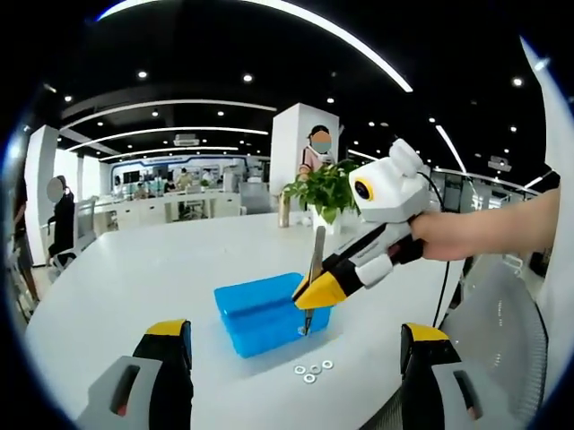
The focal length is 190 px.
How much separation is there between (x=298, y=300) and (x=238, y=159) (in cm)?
522.4

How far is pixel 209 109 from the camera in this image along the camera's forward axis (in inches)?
116.85

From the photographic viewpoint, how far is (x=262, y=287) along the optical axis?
33.3cm

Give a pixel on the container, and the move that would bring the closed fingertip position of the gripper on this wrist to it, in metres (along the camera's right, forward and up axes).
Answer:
(270,309), offset (-0.054, 0.211, -0.083)

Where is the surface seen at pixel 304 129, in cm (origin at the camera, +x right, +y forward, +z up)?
(11.5, 283.3, 174.6)

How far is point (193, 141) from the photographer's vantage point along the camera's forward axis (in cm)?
417.8

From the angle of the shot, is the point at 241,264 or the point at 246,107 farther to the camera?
the point at 246,107

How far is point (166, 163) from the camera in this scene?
3.971 metres

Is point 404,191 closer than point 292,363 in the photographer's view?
Yes

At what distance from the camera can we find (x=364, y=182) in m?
0.181

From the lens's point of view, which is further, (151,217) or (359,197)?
(151,217)

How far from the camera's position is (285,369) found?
0.668ft

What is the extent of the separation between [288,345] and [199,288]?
0.248 m

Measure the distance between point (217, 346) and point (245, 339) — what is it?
70 mm

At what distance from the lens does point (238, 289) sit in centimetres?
30.6

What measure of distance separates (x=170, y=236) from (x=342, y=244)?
29.17 inches

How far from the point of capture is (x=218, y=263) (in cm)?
50.5

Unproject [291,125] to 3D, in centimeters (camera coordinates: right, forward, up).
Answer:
(-11.5, 290.9, 187.1)
